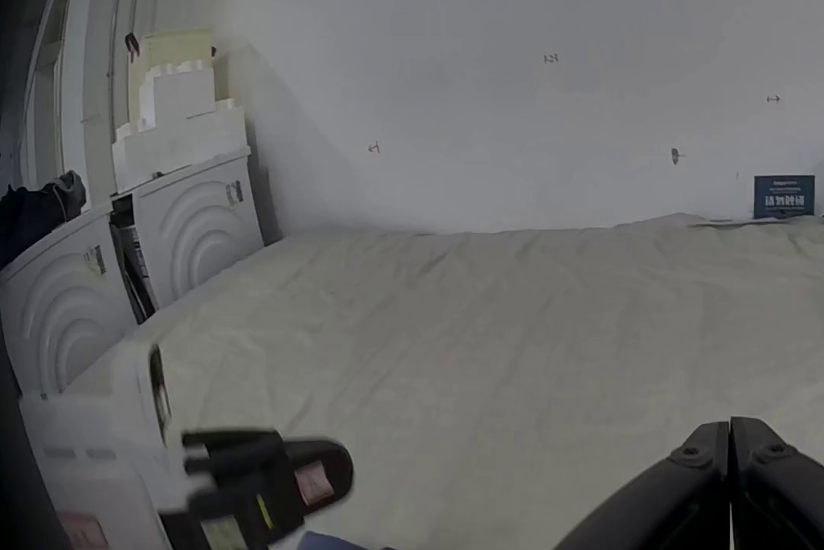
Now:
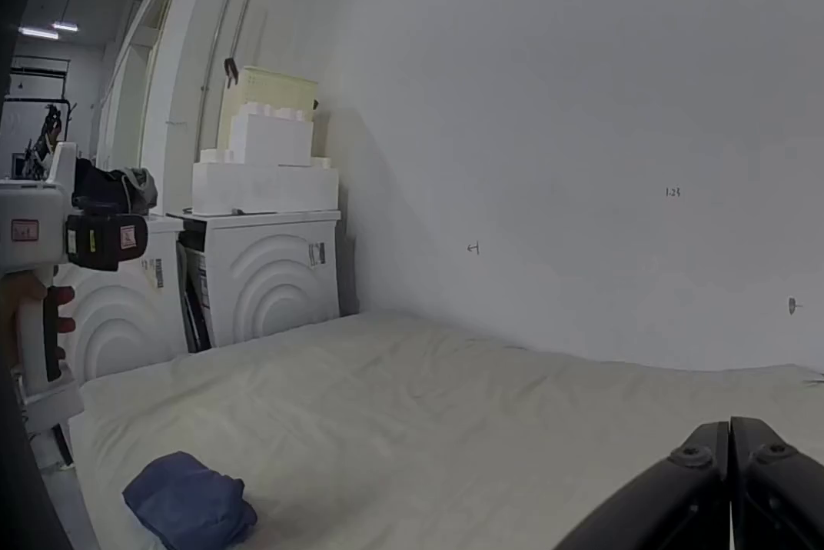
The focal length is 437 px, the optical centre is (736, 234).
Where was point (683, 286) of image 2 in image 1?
[570, 148]
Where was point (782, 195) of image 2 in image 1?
[657, 50]
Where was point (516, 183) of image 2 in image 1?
[406, 76]
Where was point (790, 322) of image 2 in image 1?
[674, 172]
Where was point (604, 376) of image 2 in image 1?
[501, 243]
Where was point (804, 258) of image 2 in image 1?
[682, 108]
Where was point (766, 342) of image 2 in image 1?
[654, 194]
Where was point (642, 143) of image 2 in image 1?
[519, 16]
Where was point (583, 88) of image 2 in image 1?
out of view
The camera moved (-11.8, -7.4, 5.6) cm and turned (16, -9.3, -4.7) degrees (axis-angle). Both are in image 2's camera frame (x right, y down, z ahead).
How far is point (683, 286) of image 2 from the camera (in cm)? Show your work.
Match in image 1: (570, 148)
Lens distortion: too large to triangulate
Estimated depth ≈ 117.5 cm
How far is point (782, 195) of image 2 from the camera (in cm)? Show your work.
Match in image 1: (657, 50)
Lens distortion: too large to triangulate
Estimated depth ≈ 115.0 cm
